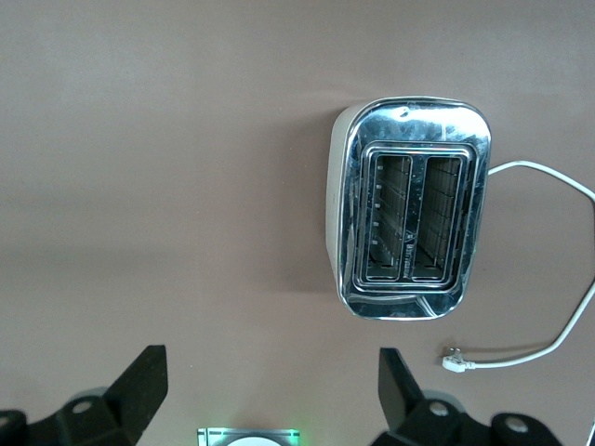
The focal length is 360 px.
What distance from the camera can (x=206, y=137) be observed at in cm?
52.8

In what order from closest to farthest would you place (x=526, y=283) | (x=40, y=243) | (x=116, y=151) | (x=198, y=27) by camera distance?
(x=198, y=27) < (x=116, y=151) < (x=40, y=243) < (x=526, y=283)

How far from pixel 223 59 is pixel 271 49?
0.225ft

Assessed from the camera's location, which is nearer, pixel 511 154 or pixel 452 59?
pixel 452 59

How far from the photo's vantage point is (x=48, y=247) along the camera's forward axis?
22.45 inches

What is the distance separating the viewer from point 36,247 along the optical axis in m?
0.57

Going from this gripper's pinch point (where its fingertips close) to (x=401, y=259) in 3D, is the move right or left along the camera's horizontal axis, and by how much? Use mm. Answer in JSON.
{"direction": "right", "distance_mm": 124}

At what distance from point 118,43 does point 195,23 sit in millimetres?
110

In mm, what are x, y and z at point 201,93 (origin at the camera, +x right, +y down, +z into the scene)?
(-140, -187, 510)

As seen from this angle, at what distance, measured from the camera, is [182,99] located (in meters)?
0.51

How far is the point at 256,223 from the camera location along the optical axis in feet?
1.86

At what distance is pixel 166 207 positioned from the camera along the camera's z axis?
0.56 m

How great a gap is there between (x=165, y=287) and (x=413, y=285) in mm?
400

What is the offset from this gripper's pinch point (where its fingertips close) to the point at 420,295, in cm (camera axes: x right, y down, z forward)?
(14.8, 2.2, 24.6)

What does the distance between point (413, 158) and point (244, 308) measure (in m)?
0.38

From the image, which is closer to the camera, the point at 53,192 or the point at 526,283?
the point at 53,192

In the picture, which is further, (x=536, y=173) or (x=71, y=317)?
(x=71, y=317)

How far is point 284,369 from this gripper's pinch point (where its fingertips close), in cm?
52.2

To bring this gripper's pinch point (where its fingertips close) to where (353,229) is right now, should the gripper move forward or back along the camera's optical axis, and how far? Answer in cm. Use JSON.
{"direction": "forward", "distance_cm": 22.4}

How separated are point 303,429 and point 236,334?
9.51 inches

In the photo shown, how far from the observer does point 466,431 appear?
0.326 feet

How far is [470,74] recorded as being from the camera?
1.673 ft

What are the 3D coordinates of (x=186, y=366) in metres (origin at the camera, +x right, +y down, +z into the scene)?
(-0.203, 0.254, 0.639)

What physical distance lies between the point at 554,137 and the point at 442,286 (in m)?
0.33

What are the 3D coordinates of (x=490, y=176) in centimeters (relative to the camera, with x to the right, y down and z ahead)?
(29.4, -7.5, 55.2)

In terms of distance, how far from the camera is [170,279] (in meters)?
0.59

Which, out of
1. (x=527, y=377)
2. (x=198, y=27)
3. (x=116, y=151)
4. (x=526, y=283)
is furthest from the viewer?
(x=527, y=377)
